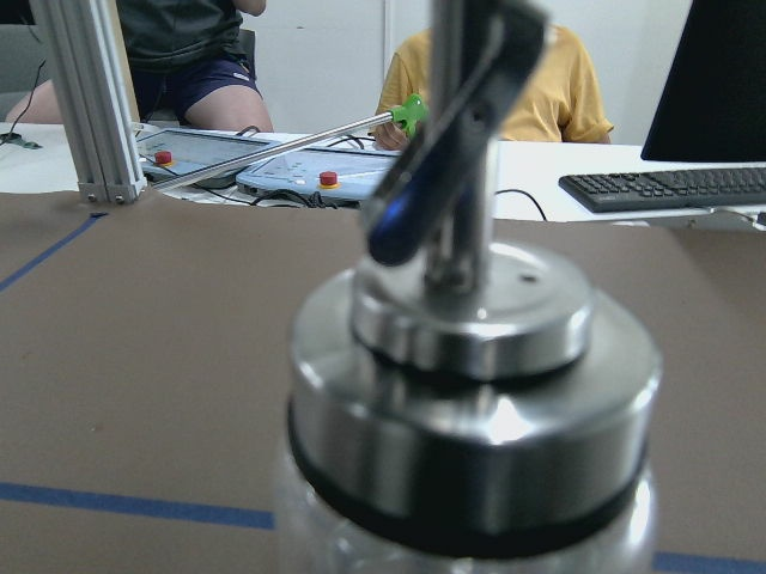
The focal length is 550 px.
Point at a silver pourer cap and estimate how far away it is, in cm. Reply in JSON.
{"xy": [472, 425], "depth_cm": 14.0}
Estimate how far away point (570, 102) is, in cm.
134.5
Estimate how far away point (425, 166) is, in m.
0.142
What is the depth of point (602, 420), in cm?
14.7
